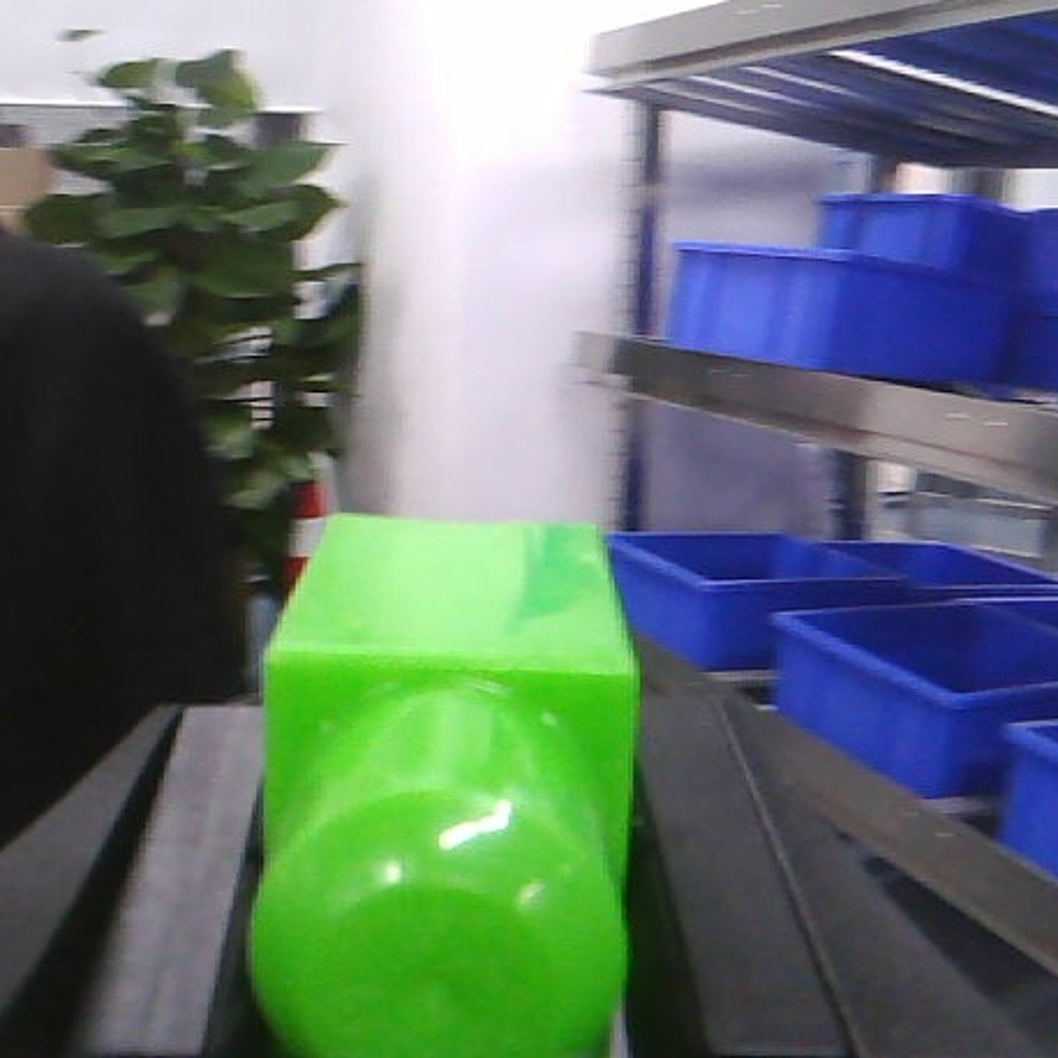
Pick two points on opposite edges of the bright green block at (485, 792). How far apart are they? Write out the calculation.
Actual span ~ 2.8 cm
Endpoints: (265, 782), (631, 799)
Span in the image = sqrt((631 - 265)**2 + (799 - 782)**2) = 366 px
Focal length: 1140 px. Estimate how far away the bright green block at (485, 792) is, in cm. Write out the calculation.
Depth = focal length * actual span / span in the image = 1140 * 2.8 / 366 = 8.7 cm
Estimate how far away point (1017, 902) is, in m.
1.410
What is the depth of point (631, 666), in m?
0.087
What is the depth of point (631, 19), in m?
2.144
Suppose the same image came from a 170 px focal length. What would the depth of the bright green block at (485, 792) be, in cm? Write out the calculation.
Depth = focal length * actual span / span in the image = 170 * 2.8 / 366 = 1.3 cm
